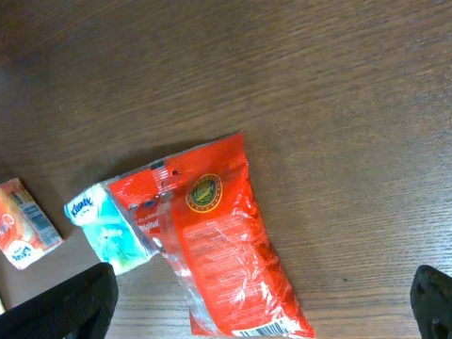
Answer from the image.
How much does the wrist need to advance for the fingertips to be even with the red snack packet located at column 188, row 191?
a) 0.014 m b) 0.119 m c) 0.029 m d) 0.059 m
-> b
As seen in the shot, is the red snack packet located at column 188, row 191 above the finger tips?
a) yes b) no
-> a
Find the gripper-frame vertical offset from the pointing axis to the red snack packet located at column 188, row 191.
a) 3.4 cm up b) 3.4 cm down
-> b
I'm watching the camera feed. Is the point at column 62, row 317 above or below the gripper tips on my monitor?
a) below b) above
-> a
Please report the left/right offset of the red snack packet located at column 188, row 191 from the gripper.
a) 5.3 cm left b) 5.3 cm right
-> a
